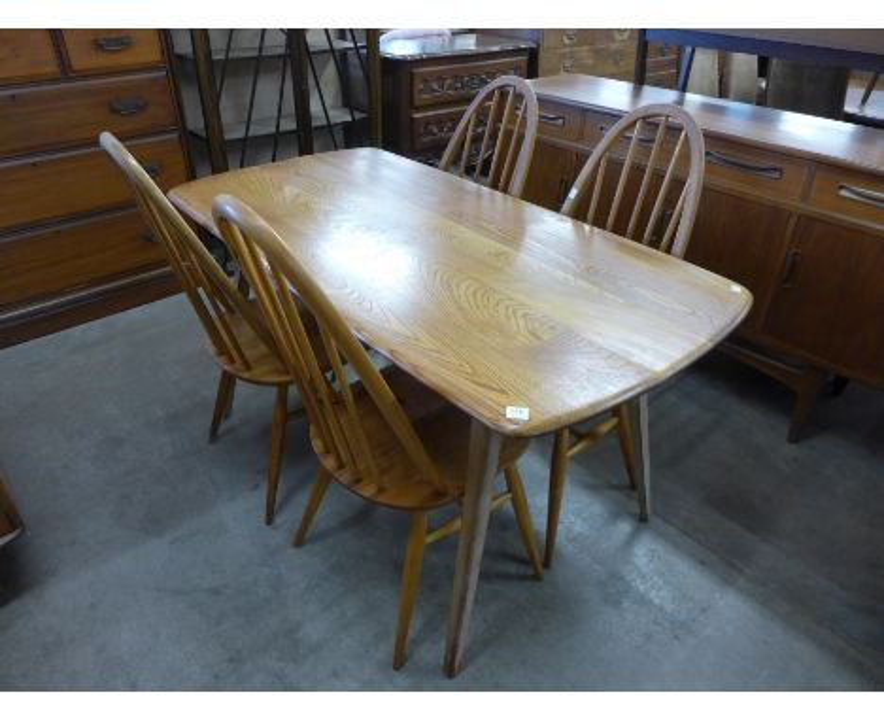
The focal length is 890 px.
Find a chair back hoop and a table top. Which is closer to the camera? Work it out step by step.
Chair back hoop: at (306, 358), depth ≈ 165.6 cm
Table top: at (482, 284), depth ≈ 182.4 cm
Depths: 165.6 < 182.4
Closer: chair back hoop
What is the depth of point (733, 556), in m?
2.212
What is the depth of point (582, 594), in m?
2.114
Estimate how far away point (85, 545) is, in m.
2.234
